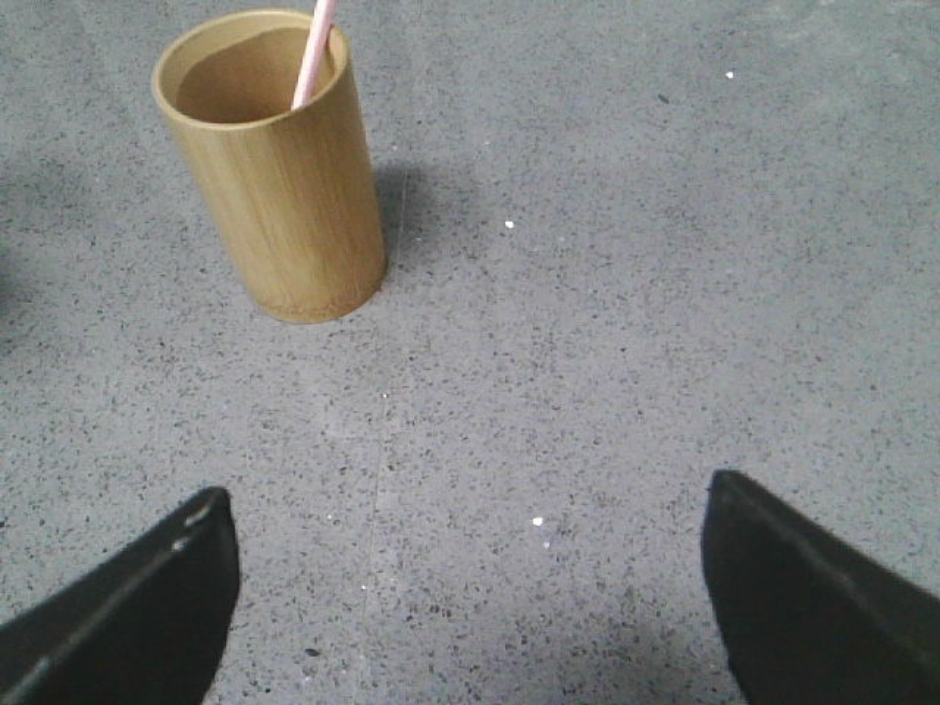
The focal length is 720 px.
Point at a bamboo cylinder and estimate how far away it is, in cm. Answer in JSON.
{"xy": [282, 175], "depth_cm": 29.7}
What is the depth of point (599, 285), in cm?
39.3
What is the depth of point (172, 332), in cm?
38.2
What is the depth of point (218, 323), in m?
0.385
